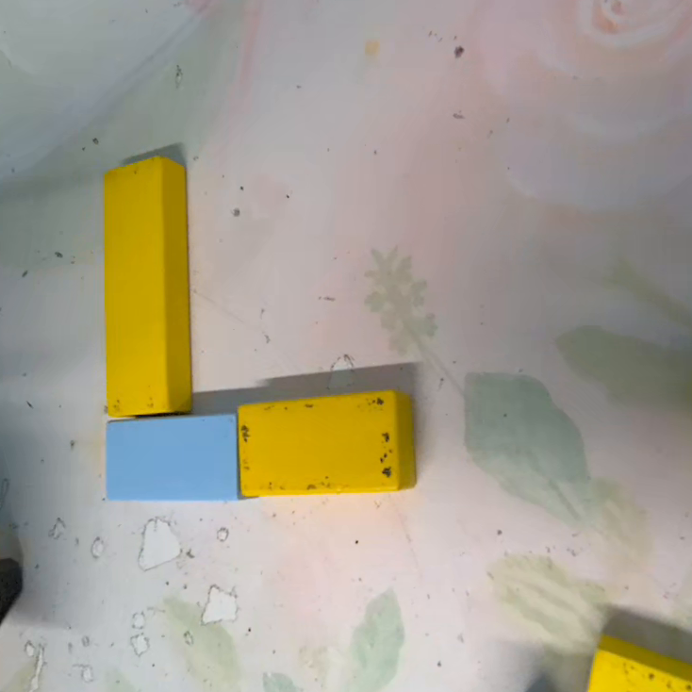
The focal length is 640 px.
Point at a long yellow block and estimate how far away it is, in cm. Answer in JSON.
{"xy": [148, 187], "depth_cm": 24.1}
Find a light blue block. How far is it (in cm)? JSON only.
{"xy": [173, 458], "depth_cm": 23.0}
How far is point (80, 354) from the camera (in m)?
0.273
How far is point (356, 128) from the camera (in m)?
0.224
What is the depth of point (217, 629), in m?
0.238
